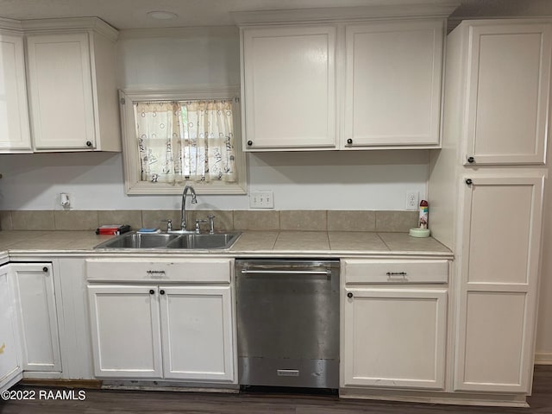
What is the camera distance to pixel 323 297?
206 centimetres

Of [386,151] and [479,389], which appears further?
[386,151]

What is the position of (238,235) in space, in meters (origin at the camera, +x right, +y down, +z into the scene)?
(-0.24, 0.18, 2.47)

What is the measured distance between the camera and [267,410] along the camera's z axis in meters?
2.10

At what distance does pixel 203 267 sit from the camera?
2.08 meters

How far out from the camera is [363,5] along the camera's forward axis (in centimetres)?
206

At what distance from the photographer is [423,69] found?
212 cm

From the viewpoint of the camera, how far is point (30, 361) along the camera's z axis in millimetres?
2250

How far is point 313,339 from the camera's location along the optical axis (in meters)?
2.10

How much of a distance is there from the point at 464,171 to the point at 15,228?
2963 millimetres

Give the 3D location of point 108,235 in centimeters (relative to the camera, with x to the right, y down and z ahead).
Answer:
(-112, 19, 254)

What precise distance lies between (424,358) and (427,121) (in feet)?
4.30

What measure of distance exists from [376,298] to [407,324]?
219mm

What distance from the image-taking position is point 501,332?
79.5 inches

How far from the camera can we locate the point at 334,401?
2166 mm

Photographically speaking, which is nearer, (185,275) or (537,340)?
(185,275)

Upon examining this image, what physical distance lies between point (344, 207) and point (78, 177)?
6.15ft

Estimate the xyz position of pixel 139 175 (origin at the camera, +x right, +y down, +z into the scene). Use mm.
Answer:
(-954, -220, 2662)

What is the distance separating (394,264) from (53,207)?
2.35 metres

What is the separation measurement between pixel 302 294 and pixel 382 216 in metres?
0.84

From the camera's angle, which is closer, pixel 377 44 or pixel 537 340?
pixel 377 44
